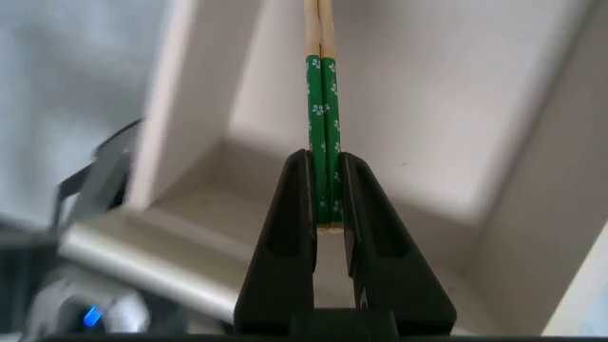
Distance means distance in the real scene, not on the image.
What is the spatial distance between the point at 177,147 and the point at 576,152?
341mm

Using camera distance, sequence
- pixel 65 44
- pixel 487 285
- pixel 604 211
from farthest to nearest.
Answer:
pixel 65 44, pixel 487 285, pixel 604 211

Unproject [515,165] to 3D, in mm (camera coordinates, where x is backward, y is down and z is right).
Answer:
(-321, -5, 222)

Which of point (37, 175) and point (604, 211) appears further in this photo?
point (37, 175)

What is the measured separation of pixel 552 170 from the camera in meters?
0.261

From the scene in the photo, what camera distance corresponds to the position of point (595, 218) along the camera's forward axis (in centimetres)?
20.8

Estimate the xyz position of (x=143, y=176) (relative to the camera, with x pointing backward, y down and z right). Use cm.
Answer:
(-27.2, 0.5, -13.9)

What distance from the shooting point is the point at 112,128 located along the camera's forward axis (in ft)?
2.656

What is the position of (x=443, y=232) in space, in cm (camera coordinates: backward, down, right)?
(-37.0, 7.4, 16.8)

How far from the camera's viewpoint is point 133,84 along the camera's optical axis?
784mm

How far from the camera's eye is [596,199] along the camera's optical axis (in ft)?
0.693

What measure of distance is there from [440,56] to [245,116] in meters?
0.231

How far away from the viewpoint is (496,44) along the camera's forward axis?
0.321 meters

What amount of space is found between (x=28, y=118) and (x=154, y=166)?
849 mm

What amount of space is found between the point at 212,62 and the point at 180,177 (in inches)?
4.79

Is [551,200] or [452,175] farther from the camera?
[452,175]

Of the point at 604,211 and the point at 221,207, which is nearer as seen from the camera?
the point at 604,211

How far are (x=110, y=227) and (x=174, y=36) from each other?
6.20 inches

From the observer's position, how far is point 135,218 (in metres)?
0.265

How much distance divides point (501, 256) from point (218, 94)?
0.330 meters

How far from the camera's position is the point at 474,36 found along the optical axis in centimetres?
32.4

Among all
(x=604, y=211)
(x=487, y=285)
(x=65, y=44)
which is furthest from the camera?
(x=65, y=44)

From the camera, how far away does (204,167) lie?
0.371 meters
